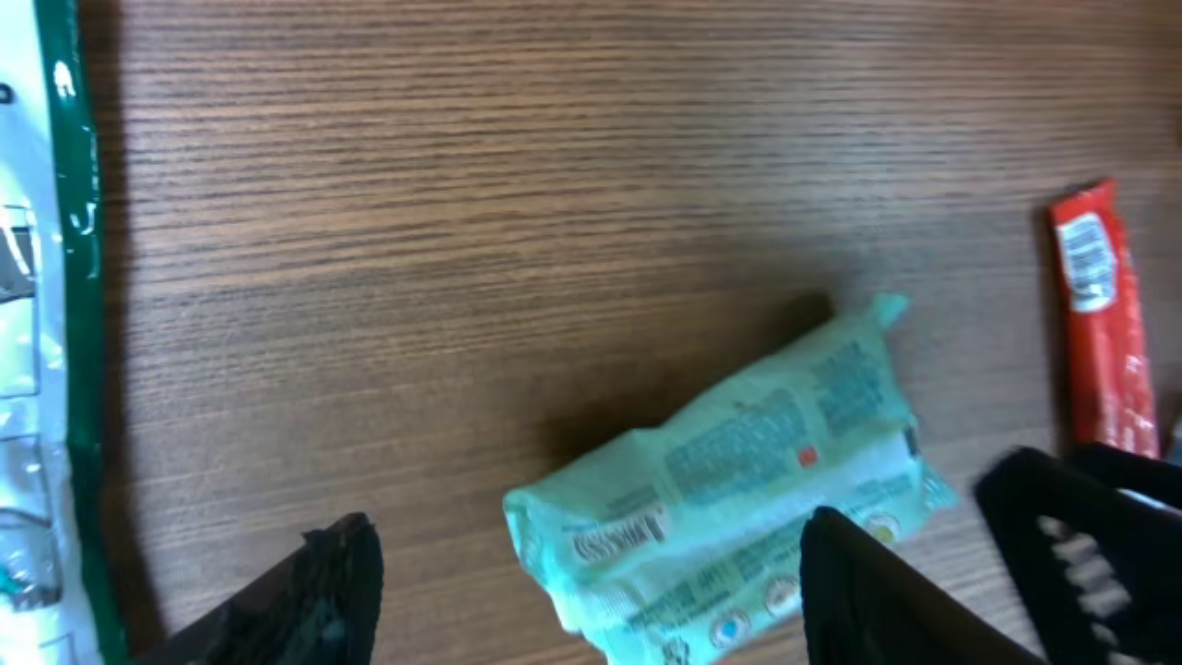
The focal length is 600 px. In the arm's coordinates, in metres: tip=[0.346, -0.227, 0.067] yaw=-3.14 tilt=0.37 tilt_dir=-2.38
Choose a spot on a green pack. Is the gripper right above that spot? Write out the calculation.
Green pack: pixel (654, 532)
Where the gripper would land: (516, 399)
Error right in the picture ≈ 0.033 m
Error up in the picture ≈ -0.032 m
Picture right, in the arm's axes = (cos(yaw), sin(yaw)) = (cos(-3.14), sin(-3.14)) = (-1.000, -0.002)
Picture up, in the arm's axes = (-sin(yaw), cos(yaw)) = (0.002, -1.000)
Move = error right * picture right + error up * picture up = 0.033 * (-1.000, -0.002) + (-0.032) * (0.002, -1.000) = (-0.033, 0.032) m
New position = tip + move = (0.346, -0.227) + (-0.033, 0.032) = (0.313, -0.195) m
Distance to move = sqrt((-0.033)^2 + 0.032^2) = 0.046 m
Lined up (within 0.02 m)? 0.046 >= 0.02, so no
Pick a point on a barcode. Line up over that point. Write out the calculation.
Barcode: pixel (1090, 259)
Where the gripper would land: (516, 399)
Error right in the picture ≈ 0.196 m
Error up in the picture ≈ 0.038 m
Picture right, in the arm's axes = (cos(yaw), sin(yaw)) = (cos(-3.14), sin(-3.14)) = (-1.000, -0.002)
Picture up, in the arm's axes = (-sin(yaw), cos(yaw)) = (0.002, -1.000)
Move = error right * picture right + error up * picture up = 0.196 * (-1.000, -0.002) + 0.038 * (0.002, -1.000) = (-0.196, -0.038) m
New position = tip + move = (0.346, -0.227) + (-0.196, -0.038) = (0.150, -0.265) m
Distance to move = sqrt((-0.196)^2 + (-0.038)^2) = 0.200 m
Lined up before the move (within 0.02 m)? 0.200 >= 0.02, so no
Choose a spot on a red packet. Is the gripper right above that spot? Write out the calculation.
Red packet: pixel (1101, 294)
Where the gripper would land: (516, 399)
Error right in the picture ≈ 0.203 m
Error up in the picture ≈ 0.026 m
Picture right, in the arm's axes = (cos(yaw), sin(yaw)) = (cos(-3.14), sin(-3.14)) = (-1.000, -0.002)
Picture up, in the arm's axes = (-sin(yaw), cos(yaw)) = (0.002, -1.000)
Move = error right * picture right + error up * picture up = 0.203 * (-1.000, -0.002) + 0.026 * (0.002, -1.000) = (-0.203, -0.026) m
New position = tip + move = (0.346, -0.227) + (-0.203, -0.026) = (0.143, -0.253) m
Distance to move = sqrt((-0.203)^2 + (-0.026)^2) = 0.205 m
Lined up (within 0.02 m)? 0.205 >= 0.02, so no
